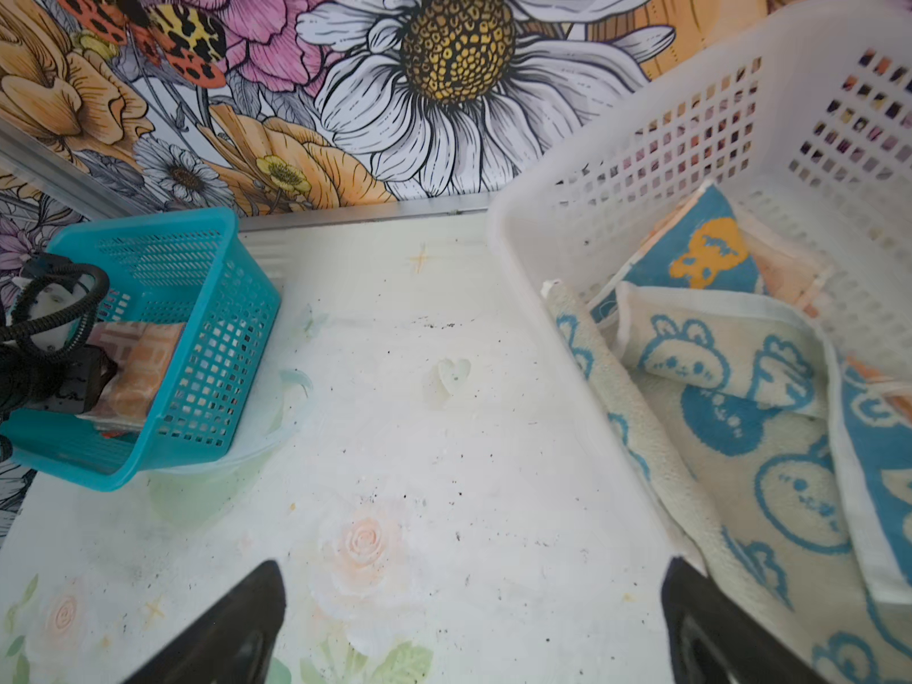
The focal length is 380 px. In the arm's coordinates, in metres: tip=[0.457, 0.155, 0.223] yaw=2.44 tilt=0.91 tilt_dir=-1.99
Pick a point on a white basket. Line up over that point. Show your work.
White basket: at (906, 198)
Spot straight below the gripper: (570, 543)
Error right in the picture ≈ 0.232 m
Error up in the picture ≈ 0.188 m
Picture right, in the arm's axes = (cos(yaw), sin(yaw)) = (cos(2.44), sin(2.44)) = (-0.764, 0.645)
Picture up, in the arm's axes = (-sin(yaw), cos(yaw)) = (-0.645, -0.764)
Move = error right × picture right + error up × picture up = 0.232 × (-0.764, 0.645) + 0.188 × (-0.645, -0.764) = (-0.299, 0.006) m
Goal = tip + move = (0.457, 0.155) + (-0.299, 0.006) = (0.158, 0.161) m
Distance to move = √((-0.299)² + 0.006²) = 0.299 m
Lined up already (within 0.02 m)? 0.299 ≥ 0.02, so no
